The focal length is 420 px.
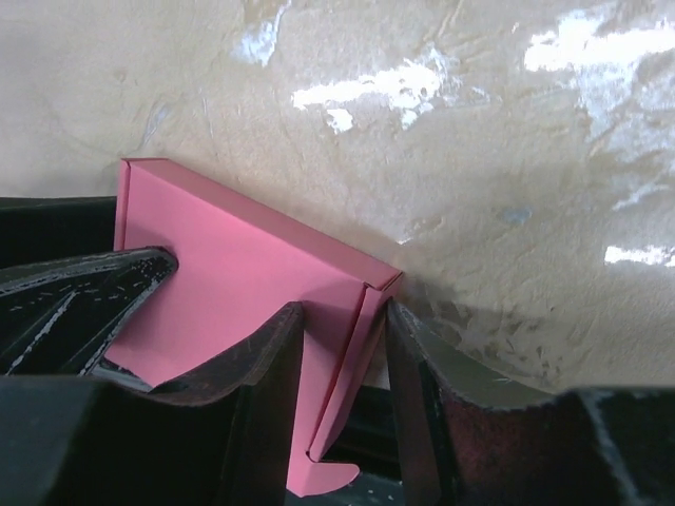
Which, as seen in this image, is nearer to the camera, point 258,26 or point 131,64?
point 258,26

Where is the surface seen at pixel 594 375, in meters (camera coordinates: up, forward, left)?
(-0.037, 0.132, -0.080)

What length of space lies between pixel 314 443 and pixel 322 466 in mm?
13

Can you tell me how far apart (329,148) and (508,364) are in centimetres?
10.2

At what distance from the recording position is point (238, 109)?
0.565 feet

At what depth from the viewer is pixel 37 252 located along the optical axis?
0.596 feet

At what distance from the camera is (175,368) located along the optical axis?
0.186 metres

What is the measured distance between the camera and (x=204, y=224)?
6.48 inches

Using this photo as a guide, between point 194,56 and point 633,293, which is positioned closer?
point 633,293

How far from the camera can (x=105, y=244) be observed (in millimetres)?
197

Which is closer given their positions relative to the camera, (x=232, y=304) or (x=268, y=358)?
(x=268, y=358)

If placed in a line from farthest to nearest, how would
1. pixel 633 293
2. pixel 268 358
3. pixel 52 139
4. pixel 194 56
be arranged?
pixel 52 139 > pixel 194 56 > pixel 633 293 > pixel 268 358

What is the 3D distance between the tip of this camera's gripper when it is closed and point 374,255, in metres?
0.025

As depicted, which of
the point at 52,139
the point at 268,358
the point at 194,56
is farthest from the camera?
the point at 52,139

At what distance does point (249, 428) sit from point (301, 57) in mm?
133

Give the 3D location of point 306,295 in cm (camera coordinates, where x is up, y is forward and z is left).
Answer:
(-1.3, 14.9, 1.4)

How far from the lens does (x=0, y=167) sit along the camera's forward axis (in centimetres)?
27.3

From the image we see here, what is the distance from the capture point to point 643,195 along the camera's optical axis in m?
0.115

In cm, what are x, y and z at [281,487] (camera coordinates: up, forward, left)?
(-5.8, 10.4, 1.6)

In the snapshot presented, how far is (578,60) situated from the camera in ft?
0.376

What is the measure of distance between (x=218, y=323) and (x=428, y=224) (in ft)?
0.306

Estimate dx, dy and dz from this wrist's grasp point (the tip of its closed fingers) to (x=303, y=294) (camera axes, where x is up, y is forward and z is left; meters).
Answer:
(0.005, 0.001, 0.014)

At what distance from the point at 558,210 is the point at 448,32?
0.065 m

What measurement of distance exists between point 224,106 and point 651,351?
17.8cm

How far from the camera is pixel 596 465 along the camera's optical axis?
0.031 metres

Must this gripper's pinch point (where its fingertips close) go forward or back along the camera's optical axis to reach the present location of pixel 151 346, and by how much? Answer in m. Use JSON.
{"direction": "forward", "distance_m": 0.041}

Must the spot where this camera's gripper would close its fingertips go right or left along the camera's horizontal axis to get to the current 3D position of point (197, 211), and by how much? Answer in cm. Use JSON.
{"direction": "left", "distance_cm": 5.8}
